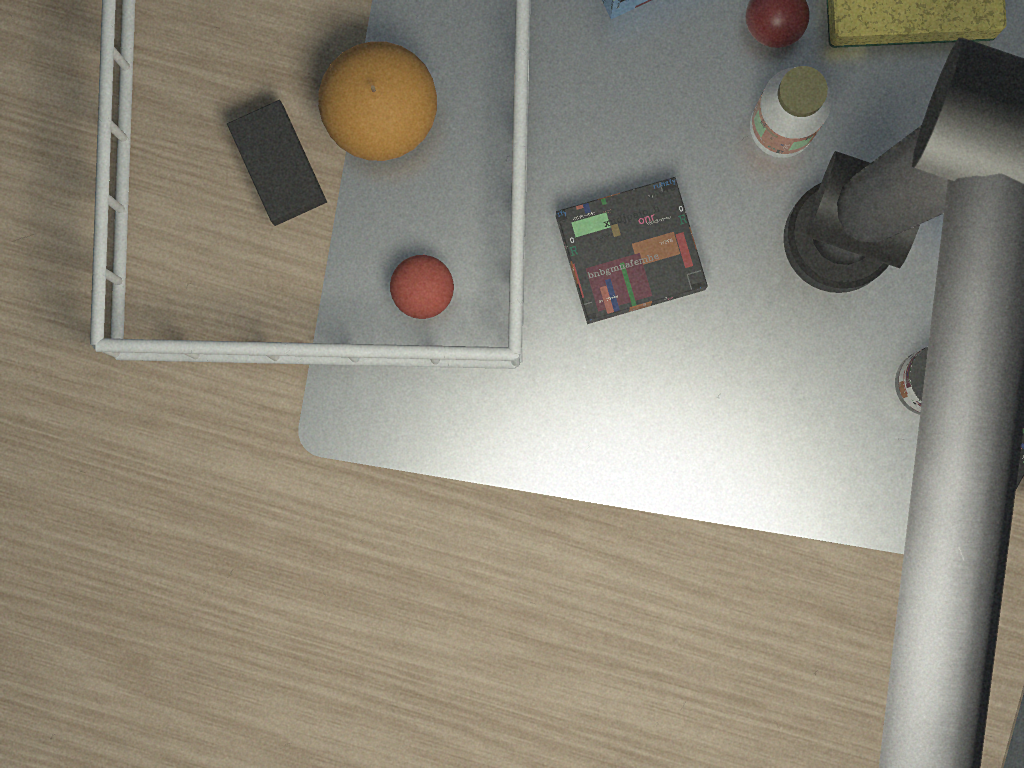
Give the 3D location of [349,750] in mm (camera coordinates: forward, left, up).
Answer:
(1501, 109, -245)

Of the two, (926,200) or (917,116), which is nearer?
(926,200)

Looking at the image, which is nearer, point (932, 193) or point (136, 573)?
point (932, 193)

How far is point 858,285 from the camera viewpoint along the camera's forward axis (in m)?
1.48

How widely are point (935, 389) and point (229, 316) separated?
70.6cm

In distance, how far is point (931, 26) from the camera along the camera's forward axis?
1.49m

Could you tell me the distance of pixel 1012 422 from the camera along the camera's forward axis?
91.4 centimetres

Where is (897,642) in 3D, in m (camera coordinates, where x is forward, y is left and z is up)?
(0.947, -0.163, -0.109)

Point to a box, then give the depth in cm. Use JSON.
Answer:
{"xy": [276, 162], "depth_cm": 150.1}

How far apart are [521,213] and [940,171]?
22.32 inches

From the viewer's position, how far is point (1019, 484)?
1.51 metres

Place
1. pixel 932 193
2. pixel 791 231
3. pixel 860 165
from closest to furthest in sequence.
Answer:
pixel 932 193 → pixel 860 165 → pixel 791 231

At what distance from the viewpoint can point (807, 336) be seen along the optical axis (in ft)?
4.97

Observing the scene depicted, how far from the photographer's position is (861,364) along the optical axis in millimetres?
1513

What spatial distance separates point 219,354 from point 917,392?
449mm

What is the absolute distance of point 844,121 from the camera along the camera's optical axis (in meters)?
1.52

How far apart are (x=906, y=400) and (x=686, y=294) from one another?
162mm

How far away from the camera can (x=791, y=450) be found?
1.51 meters
